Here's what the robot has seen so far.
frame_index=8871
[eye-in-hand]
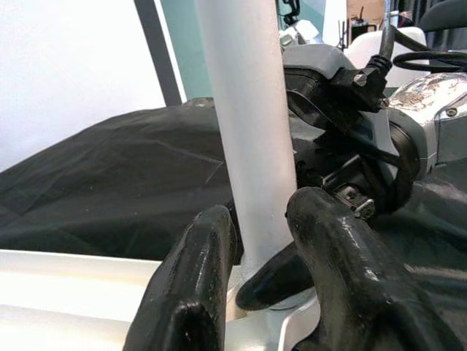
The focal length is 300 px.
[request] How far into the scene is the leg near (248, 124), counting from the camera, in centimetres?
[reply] 13.3
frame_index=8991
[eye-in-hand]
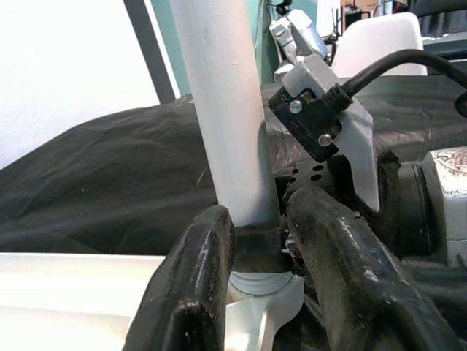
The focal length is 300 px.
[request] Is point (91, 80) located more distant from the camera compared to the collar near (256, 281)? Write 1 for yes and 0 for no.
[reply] 1
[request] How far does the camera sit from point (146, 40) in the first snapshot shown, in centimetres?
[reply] 78.5
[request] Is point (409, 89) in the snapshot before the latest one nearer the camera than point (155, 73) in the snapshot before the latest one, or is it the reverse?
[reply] point (409, 89) in the snapshot before the latest one
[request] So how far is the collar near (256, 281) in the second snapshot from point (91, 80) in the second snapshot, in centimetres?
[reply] 67.1
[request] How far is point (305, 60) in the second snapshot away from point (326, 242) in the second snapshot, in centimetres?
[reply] 9.3
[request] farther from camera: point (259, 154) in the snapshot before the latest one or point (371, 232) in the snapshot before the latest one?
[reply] point (259, 154) in the snapshot before the latest one
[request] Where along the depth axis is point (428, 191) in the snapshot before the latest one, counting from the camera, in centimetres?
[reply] 28.1
